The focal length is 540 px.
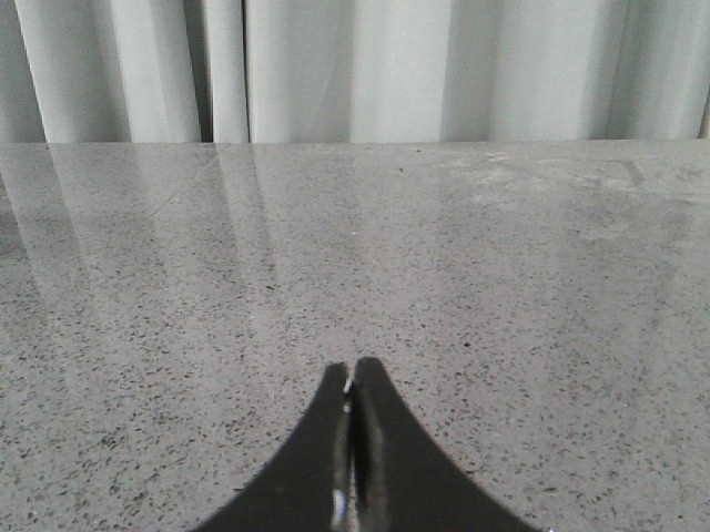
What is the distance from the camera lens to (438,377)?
0.837 ft

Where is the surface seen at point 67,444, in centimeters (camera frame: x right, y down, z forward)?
(-11.4, 7.7, 22.2)

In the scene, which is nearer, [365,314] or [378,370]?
[378,370]

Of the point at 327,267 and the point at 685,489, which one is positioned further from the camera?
the point at 327,267

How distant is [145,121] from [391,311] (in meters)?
0.492

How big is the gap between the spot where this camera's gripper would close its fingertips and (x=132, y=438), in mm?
148

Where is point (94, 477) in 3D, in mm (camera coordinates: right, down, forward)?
(-96, 84, 207)

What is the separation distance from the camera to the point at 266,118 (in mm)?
650

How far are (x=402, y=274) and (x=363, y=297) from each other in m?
0.039

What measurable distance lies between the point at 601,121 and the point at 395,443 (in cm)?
67.4

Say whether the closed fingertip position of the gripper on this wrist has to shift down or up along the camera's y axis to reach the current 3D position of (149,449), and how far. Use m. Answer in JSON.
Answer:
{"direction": "down", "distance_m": 0.046}

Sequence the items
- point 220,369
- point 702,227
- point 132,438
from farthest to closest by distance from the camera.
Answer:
point 702,227, point 220,369, point 132,438

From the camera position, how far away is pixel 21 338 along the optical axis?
0.292 meters

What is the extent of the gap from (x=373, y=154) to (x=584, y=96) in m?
0.253

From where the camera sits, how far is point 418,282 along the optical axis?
0.339 metres

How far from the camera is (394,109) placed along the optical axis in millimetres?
645

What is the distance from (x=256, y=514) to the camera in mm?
63

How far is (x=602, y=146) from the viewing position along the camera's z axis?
2.015ft

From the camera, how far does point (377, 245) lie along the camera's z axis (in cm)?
39.1

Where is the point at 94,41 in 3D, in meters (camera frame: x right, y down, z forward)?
(-0.309, -0.255, 0.665)

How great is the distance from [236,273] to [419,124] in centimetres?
36.9

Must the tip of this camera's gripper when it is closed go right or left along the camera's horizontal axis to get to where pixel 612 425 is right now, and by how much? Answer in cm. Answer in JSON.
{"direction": "right", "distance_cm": 10.4}

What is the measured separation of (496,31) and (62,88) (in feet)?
1.678

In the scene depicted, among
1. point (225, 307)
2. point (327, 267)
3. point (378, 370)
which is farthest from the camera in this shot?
point (327, 267)

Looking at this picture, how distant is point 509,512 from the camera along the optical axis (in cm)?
6.2

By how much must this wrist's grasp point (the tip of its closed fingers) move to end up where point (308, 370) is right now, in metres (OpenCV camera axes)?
(-0.023, 0.024, 0.145)

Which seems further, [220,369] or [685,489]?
[220,369]
